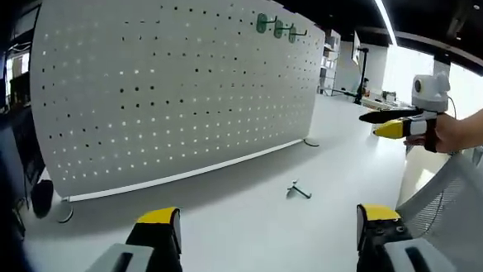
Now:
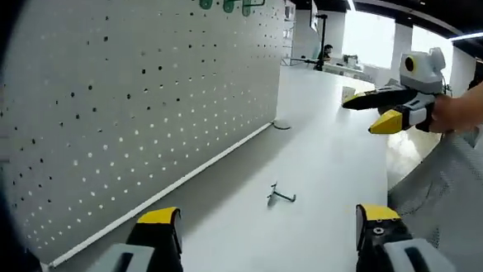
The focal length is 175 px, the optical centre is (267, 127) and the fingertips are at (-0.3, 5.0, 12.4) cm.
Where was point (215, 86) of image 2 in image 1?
[252, 95]
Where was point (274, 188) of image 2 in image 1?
[294, 184]
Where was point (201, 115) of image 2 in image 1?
[236, 116]
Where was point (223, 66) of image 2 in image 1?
[263, 80]
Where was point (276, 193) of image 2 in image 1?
[295, 188]
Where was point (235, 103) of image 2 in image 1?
[268, 114]
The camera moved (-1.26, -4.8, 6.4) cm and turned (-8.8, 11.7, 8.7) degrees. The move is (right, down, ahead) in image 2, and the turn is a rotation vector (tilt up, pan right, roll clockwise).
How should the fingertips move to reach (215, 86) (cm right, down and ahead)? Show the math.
Match in image 1: (252, 95)
Lens distortion: small
Corrected for the turn = (252, 95) rotated by (8.8, -11.7, -8.7) degrees = (206, 70)
Disparity in y = 70 - 86 = -16 px
Pixels from centre = 70 - 127 = -57 px
Depth = (focal length * move down - pixels from centre * move ahead) / disparity = (175 * (-4.8) - (-57) * 6.4) / (-16) = (-840 - (-364.8)) / (-16) = -475.2 / (-16) = 29.7 cm
Right of the camera ~ -9.3 cm
Down from the camera ~ -7.3 cm
Offset = (right, down, depth) - fingertips = (-9.3, -7.3, 29.7) - (-0.3, 5.0, 12.4) = (-9.0, -12.3, 17.3) cm
Is that point where the fingertips would close? no
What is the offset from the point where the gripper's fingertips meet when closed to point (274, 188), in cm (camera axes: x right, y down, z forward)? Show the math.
Match in image 1: (294, 184)
Lens distortion: small
Corrected for the turn = (294, 184) rotated by (8.8, -11.7, -8.7) degrees = (264, 153)
Disparity in y = 153 - 188 = -35 px
Pixels from centre = 153 - 127 = 26 px
Depth = (focal length * move down - pixels from centre * move ahead) / disparity = (175 * (-4.8) - 26 * 6.4) / (-35) = (-840 - 166.4) / (-35) = -1006.4 / (-35) = 28.8 cm
Right of the camera ~ 1.3 cm
Down from the camera ~ 10.6 cm
Offset = (right, down, depth) - fingertips = (1.3, 10.6, 28.8) - (-0.3, 5.0, 12.4) = (1.6, 5.6, 16.4) cm
Is that point where the fingertips would close? no
